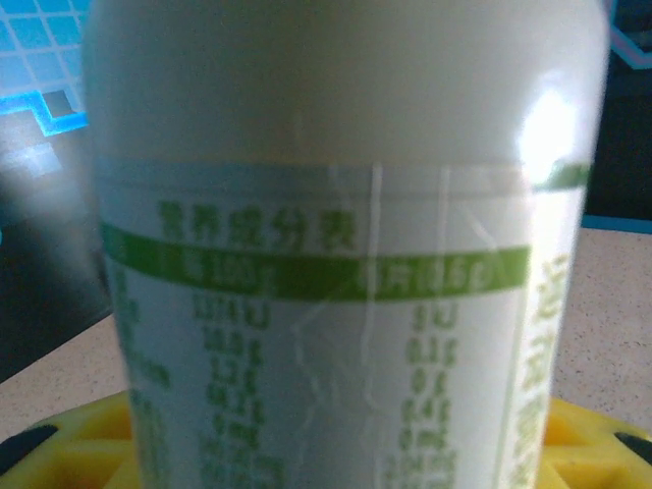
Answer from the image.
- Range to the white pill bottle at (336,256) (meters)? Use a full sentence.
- The white pill bottle at (336,256) lies at roughly 0.041 m from the camera.
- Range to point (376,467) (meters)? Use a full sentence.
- Point (376,467) lies at roughly 0.042 m from the camera.
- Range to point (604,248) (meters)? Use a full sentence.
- Point (604,248) lies at roughly 0.506 m from the camera.
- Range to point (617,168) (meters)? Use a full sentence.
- Point (617,168) lies at roughly 0.557 m from the camera.
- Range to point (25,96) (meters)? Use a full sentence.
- Point (25,96) lies at roughly 0.448 m from the camera.
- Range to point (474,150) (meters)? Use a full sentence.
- Point (474,150) lies at roughly 0.040 m from the camera.
